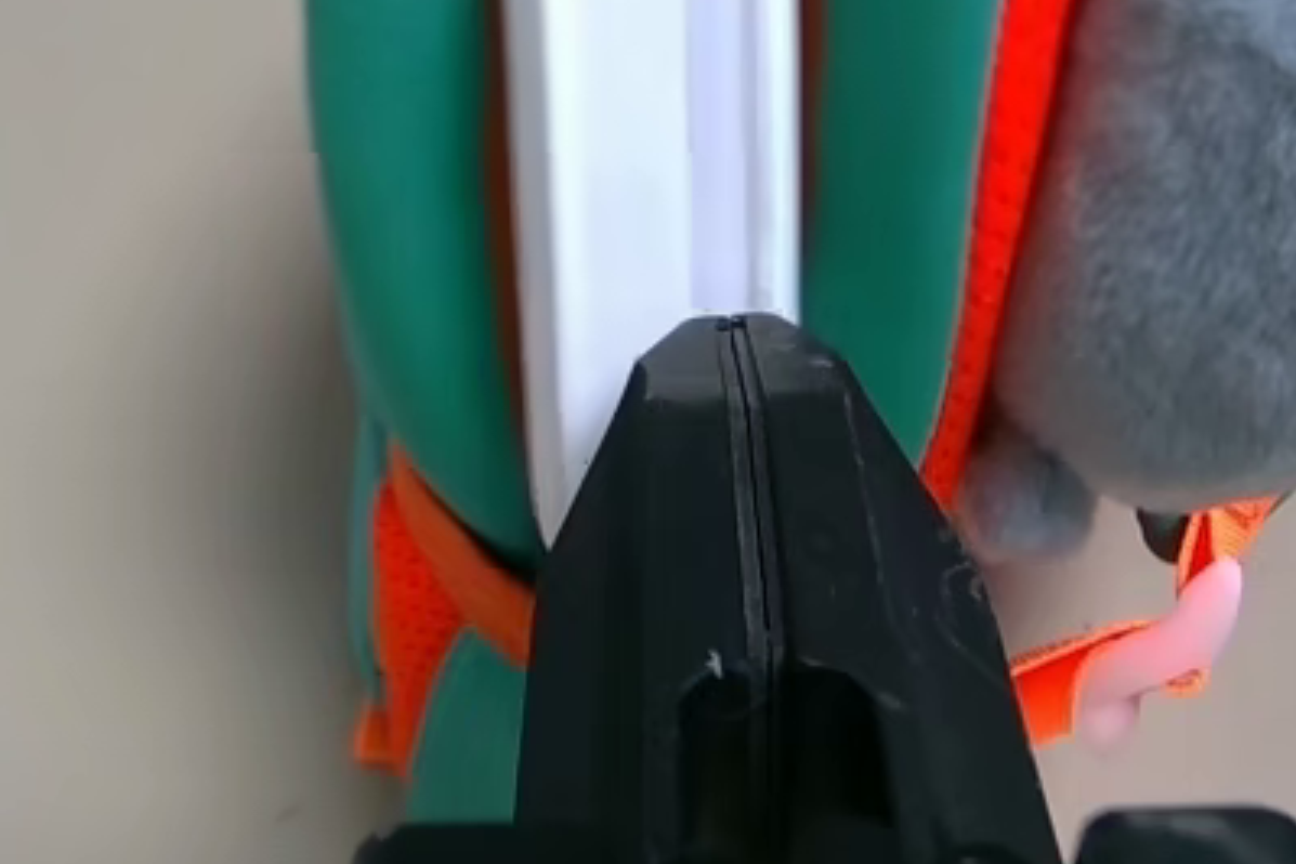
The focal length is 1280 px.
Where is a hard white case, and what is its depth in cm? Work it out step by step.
Location: (651, 115)
Opposite edges: (510, 170), (802, 159)
Size in pixels = √((802 - 510)² + (170 - 159)²) = 292 px
Real size ≈ 3.1 cm
Depth = focal length × real size / size in pixels = 1280 × 3.1 / 292 = 13.6 cm
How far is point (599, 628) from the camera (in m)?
0.083
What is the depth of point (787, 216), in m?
0.136
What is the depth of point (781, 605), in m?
0.083
